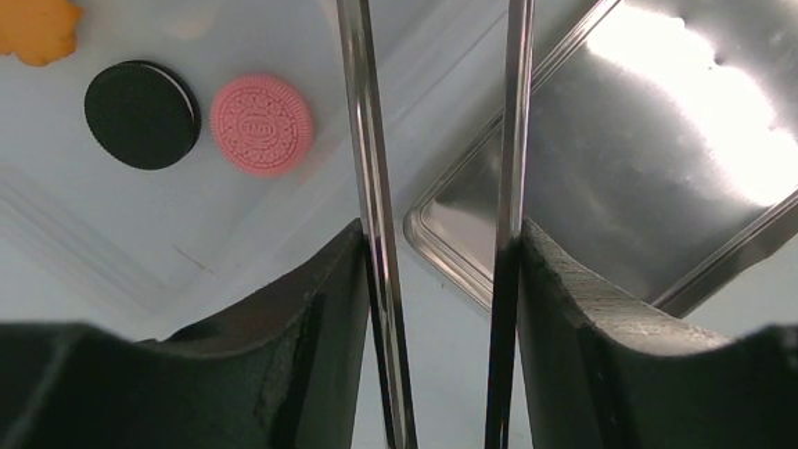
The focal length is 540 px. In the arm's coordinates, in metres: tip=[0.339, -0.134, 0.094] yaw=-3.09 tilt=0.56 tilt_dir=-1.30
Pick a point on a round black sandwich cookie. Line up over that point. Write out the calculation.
Round black sandwich cookie: at (143, 112)
Where the gripper would land: (470, 144)
Error right in the image ≈ -0.136 m
Error up in the image ≈ 0.014 m
Image right, in the arm's axes = (cos(yaw), sin(yaw)) = (cos(-3.09), sin(-3.09)) = (-0.999, -0.052)
Image up, in the arm's axes = (-sin(yaw), cos(yaw)) = (0.052, -0.999)
Move = error right · image right + error up · image up = -0.136 · (-0.999, -0.052) + 0.014 · (0.052, -0.999) = (0.137, -0.007) m
New position = tip + move = (0.339, -0.134) + (0.137, -0.007) = (0.476, -0.141) m
Distance to move = √(0.137² + (-0.007)²) = 0.137 m
Already lined up (within 0.02 m)? 0.137 ≥ 0.02, so no
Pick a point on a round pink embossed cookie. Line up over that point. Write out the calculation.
Round pink embossed cookie: at (259, 117)
Where the gripper would land: (470, 144)
Error right in the image ≈ -0.088 m
Error up in the image ≈ 0.012 m
Image right, in the arm's axes = (cos(yaw), sin(yaw)) = (cos(-3.09), sin(-3.09)) = (-0.999, -0.052)
Image up, in the arm's axes = (-sin(yaw), cos(yaw)) = (0.052, -0.999)
Move = error right · image right + error up · image up = -0.088 · (-0.999, -0.052) + 0.012 · (0.052, -0.999) = (0.089, -0.007) m
New position = tip + move = (0.339, -0.134) + (0.089, -0.007) = (0.428, -0.141) m
Distance to move = √(0.089² + (-0.007)²) = 0.089 m
Already lined up (within 0.02 m)? 0.089 ≥ 0.02, so no
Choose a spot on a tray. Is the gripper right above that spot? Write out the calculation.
Tray: at (710, 107)
Where the gripper would land: (470, 144)
Error right in the image ≈ 0.093 m
Error up in the image ≈ 0.018 m
Image right, in the arm's axes = (cos(yaw), sin(yaw)) = (cos(-3.09), sin(-3.09)) = (-0.999, -0.052)
Image up, in the arm's axes = (-sin(yaw), cos(yaw)) = (0.052, -0.999)
Move = error right · image right + error up · image up = 0.093 · (-0.999, -0.052) + 0.018 · (0.052, -0.999) = (-0.092, -0.023) m
New position = tip + move = (0.339, -0.134) + (-0.092, -0.023) = (0.247, -0.157) m
Distance to move = √((-0.092)² + (-0.023)²) = 0.095 m
Lined up (within 0.02 m)? 0.095 ≥ 0.02, so no
